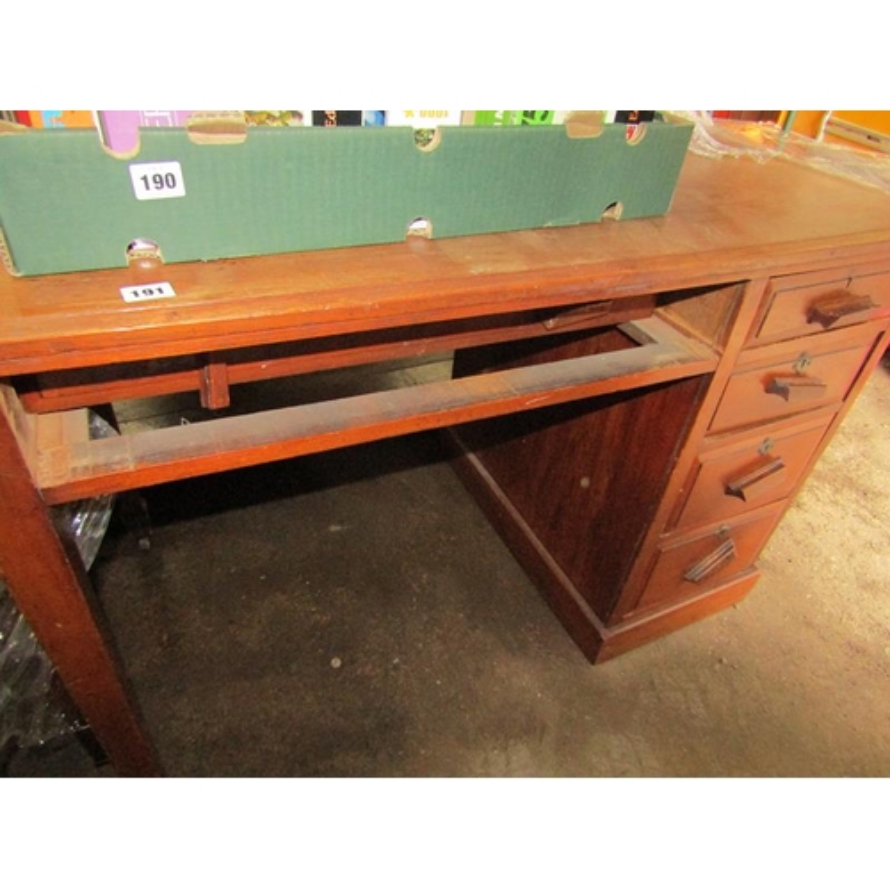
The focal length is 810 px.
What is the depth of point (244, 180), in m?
0.84
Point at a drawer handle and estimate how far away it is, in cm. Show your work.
Pixel: (839, 308)
Endpoints: (807, 315), (874, 303)
Apparent size = √((874 - 807)² + (315 - 303)²) = 68 px
Real size ≈ 10.1 cm
Depth = focal length · real size / apparent size = 810 · 10.1 / 68 = 120.3 cm
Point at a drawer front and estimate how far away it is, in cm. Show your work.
Pixel: (791, 383)
Endpoints: (714, 415), (873, 344)
Apparent size = √((873 - 714)² + (415 - 344)²) = 174 px
Real size ≈ 27.6 cm
Depth = focal length · real size / apparent size = 810 · 27.6 / 174 = 128.5 cm
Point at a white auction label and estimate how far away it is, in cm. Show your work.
Pixel: (157, 180)
Endpoints: (130, 178), (184, 182)
Apparent size = √((184 - 130)² + (182 - 178)²) = 54 px
Real size ≈ 5.3 cm
Depth = focal length · real size / apparent size = 810 · 5.3 / 54 = 79.5 cm
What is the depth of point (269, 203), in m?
0.87
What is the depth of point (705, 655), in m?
1.66
